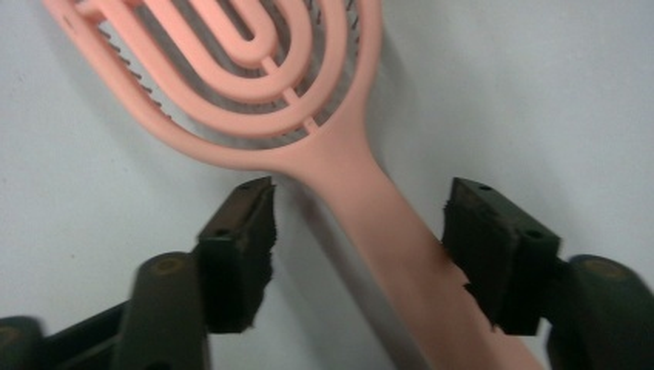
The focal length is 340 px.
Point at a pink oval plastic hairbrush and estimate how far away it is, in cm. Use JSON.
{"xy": [327, 159], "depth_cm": 9.7}
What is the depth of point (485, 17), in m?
0.13
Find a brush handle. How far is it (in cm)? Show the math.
Pixel: (421, 281)
Endpoints: (382, 286), (439, 241)
Span in pixels = √((439 - 382)² + (286 - 241)²) = 73 px
Real span ≈ 2.2 cm
Distance from the camera = focal length · real span / span in pixels = 340 · 2.2 / 73 = 10.2 cm
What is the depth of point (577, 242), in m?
0.14
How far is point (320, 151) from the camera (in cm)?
9.7
